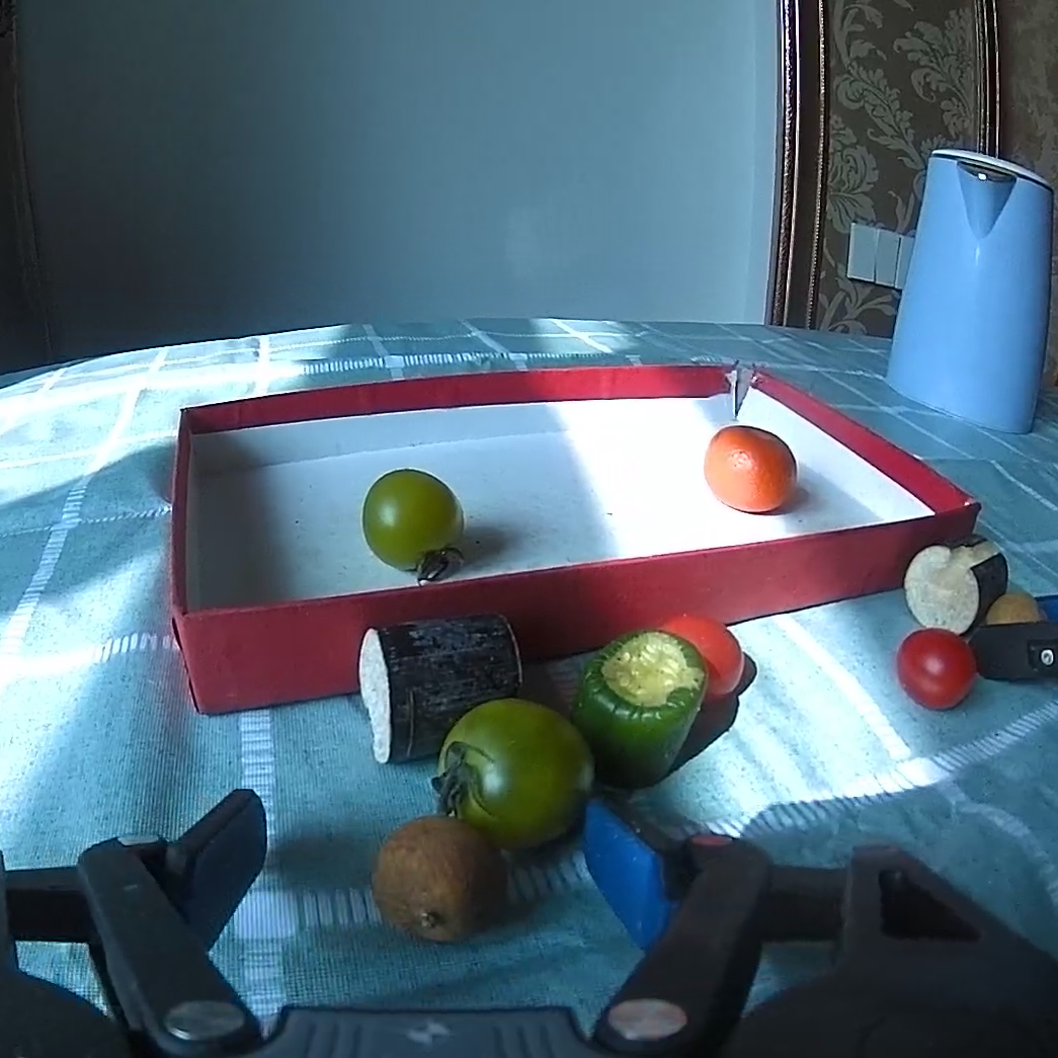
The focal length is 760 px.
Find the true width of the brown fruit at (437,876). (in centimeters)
2.7 cm.
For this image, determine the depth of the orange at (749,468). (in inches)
11.9 in.
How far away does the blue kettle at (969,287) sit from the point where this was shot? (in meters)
0.451 m.
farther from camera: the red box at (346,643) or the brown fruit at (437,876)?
The red box.
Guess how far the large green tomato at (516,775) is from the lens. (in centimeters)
15.5 cm.
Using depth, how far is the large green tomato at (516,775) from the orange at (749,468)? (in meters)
0.214 m.
